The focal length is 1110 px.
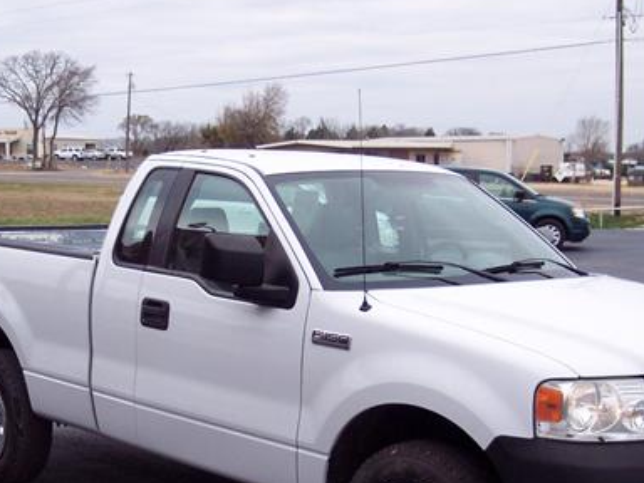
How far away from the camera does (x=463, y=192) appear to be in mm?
5994

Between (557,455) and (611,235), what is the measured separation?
2571 centimetres

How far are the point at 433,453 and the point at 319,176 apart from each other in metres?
1.73

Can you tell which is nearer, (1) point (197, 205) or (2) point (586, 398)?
(2) point (586, 398)

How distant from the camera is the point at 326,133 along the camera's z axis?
797 cm

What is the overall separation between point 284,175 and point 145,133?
14.2 feet

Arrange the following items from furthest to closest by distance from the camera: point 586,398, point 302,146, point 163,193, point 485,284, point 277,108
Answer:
1. point 277,108
2. point 302,146
3. point 163,193
4. point 485,284
5. point 586,398

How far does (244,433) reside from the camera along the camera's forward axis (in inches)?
195

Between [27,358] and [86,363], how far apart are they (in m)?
0.61

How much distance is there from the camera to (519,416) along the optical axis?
3939 millimetres

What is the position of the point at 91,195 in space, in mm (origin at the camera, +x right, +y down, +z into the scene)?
(-9853, -1967, 47616)

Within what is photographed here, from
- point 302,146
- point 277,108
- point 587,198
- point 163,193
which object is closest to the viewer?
point 163,193

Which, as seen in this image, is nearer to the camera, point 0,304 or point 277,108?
point 0,304

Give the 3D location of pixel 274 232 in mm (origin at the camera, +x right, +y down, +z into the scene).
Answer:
(-217, -42, 5044)

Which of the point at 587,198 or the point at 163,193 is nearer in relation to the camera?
the point at 163,193

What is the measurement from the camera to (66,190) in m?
51.5

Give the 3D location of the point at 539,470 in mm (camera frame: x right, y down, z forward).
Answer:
(762, 803, 3877)

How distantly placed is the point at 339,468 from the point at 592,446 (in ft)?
3.98

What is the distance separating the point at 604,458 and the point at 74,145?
10411 millimetres

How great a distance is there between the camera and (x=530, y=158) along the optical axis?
4733cm

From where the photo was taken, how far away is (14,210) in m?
34.7

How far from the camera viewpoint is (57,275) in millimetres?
6162

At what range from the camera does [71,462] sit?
23.6ft
